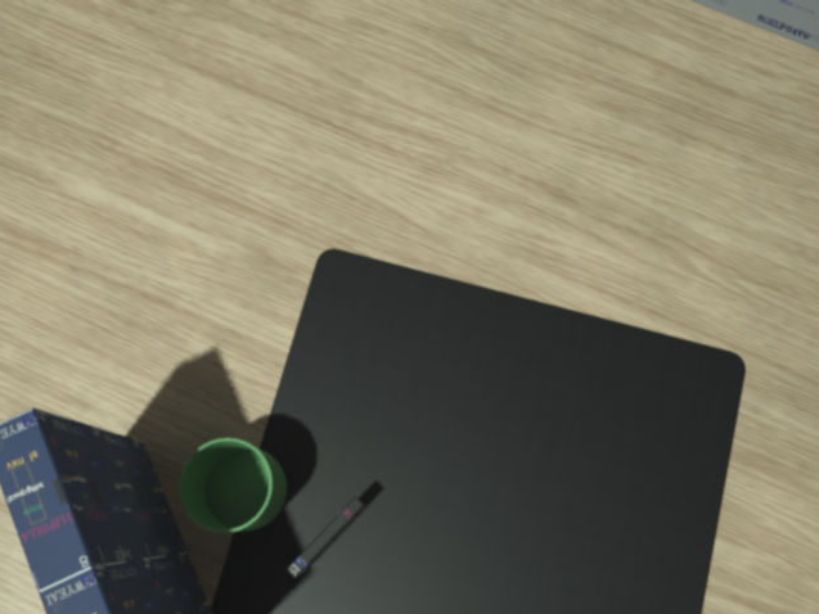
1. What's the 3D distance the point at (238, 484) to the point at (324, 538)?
0.070 metres.
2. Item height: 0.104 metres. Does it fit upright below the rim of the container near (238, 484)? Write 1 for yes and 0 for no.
0
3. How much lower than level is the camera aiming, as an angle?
76°.
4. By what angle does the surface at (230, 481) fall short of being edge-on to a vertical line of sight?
90°.
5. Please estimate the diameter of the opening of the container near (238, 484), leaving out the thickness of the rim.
0.048 metres.
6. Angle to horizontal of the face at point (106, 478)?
90°.
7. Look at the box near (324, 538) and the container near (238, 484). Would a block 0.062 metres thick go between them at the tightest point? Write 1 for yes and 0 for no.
0
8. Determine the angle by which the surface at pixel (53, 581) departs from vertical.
90°.
